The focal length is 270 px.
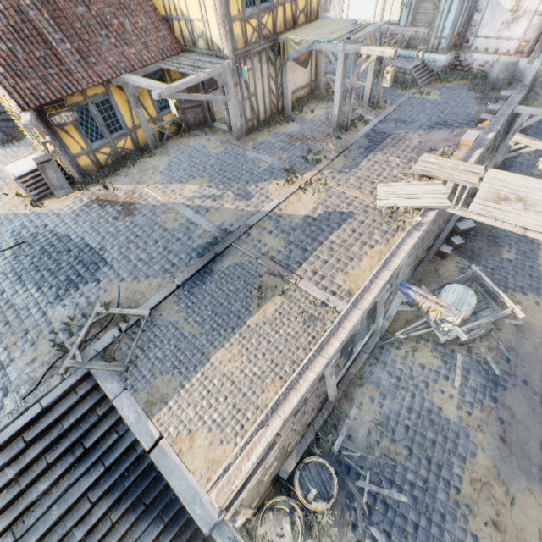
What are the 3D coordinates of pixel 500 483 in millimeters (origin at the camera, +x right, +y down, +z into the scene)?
(5802, 5394, 6863)

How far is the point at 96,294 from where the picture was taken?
24.7 ft

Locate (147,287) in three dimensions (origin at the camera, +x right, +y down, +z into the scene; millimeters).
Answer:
(-3419, 458, 7520)

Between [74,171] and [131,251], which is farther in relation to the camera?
[74,171]

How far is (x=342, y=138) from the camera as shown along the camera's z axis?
11.6m

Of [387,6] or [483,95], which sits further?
[387,6]

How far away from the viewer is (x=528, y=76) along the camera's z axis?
43.0ft

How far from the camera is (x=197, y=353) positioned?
20.5 ft

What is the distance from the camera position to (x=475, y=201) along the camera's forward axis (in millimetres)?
8188

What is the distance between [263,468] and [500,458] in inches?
249

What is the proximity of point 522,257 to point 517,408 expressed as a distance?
6.33 m

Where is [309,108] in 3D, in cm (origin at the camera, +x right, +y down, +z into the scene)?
(195, -821, 1372)

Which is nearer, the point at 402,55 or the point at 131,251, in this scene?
the point at 131,251

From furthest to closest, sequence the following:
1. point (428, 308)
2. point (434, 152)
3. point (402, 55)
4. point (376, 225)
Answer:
point (402, 55), point (434, 152), point (376, 225), point (428, 308)

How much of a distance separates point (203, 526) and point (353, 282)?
18.7ft

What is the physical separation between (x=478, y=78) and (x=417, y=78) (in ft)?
9.97

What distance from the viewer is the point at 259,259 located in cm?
779

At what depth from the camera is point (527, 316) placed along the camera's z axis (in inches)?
374

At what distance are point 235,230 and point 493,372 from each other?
9242 millimetres

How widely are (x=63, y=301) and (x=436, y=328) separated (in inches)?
404

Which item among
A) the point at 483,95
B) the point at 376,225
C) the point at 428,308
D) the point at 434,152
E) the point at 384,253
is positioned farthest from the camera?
the point at 483,95

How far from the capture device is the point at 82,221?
9.59 meters

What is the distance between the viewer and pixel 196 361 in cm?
613
